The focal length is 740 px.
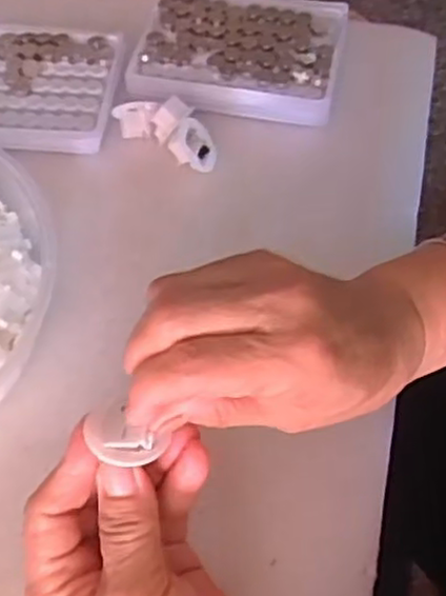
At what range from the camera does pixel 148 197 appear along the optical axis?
0.463m

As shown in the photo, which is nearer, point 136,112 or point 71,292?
point 71,292

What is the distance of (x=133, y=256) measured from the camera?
0.442 meters

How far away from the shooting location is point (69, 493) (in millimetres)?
286

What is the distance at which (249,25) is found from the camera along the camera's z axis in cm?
50.6

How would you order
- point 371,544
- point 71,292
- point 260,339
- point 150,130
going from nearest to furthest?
1. point 260,339
2. point 371,544
3. point 71,292
4. point 150,130

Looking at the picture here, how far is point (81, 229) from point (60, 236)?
1.3 centimetres

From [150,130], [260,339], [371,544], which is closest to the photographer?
[260,339]

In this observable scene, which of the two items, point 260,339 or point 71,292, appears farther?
point 71,292

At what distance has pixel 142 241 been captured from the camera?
44.7 centimetres

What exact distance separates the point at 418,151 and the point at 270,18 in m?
0.132

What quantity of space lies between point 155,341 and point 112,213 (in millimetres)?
204

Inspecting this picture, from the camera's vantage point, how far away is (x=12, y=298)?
0.407m

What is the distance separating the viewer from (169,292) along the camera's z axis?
0.277 metres

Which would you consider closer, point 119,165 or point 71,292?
point 71,292

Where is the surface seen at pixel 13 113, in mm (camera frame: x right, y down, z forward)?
(-128, -112, 491)

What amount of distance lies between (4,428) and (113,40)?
27.0 cm

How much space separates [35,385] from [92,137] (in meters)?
0.161

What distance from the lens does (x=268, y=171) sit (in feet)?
1.560

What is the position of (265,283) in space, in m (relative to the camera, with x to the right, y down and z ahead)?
(0.016, -0.005, 0.275)

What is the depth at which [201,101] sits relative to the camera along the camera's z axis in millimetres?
490

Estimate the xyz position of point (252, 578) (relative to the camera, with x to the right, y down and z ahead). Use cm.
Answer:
(1.4, 13.2, 33.6)

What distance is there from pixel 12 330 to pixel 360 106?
263 millimetres
